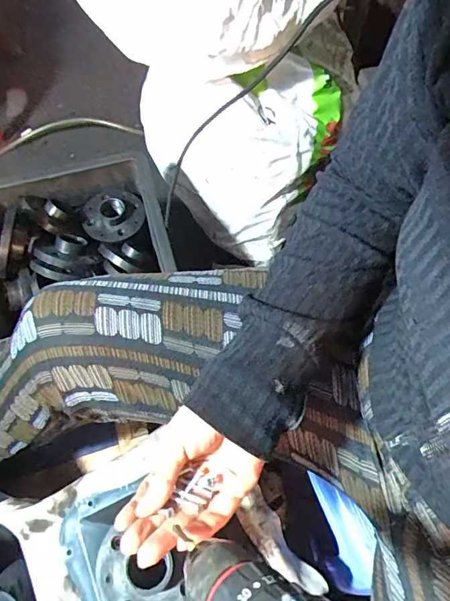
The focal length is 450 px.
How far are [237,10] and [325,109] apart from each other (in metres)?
0.260

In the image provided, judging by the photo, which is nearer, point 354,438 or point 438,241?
point 438,241

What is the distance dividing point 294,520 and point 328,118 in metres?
0.666

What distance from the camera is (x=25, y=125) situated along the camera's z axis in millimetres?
1045

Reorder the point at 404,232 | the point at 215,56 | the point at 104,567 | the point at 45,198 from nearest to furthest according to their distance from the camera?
1. the point at 404,232
2. the point at 104,567
3. the point at 215,56
4. the point at 45,198

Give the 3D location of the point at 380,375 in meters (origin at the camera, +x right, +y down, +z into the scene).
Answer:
(0.123, 0.059, 0.354)

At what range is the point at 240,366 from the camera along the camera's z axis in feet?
1.069

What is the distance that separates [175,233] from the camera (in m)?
0.802

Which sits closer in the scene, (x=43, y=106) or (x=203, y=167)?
(x=203, y=167)

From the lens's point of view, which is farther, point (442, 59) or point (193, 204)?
point (193, 204)

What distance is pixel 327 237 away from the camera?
0.354m

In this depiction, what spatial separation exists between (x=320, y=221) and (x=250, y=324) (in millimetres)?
102

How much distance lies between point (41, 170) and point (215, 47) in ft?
2.181

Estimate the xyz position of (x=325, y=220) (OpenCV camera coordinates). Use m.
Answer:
(0.080, -0.064, 0.362)

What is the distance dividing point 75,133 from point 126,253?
0.554m

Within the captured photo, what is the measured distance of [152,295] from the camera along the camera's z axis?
424 mm

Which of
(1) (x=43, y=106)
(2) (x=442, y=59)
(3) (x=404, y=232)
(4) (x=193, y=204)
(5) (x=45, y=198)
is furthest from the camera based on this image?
(1) (x=43, y=106)

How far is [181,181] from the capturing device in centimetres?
76.6

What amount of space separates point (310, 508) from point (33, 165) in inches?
37.80

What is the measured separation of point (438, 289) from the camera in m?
0.222

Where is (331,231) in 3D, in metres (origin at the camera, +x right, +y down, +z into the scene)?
(0.084, -0.055, 0.356)

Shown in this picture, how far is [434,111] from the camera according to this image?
0.215m

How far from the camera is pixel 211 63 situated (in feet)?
2.003
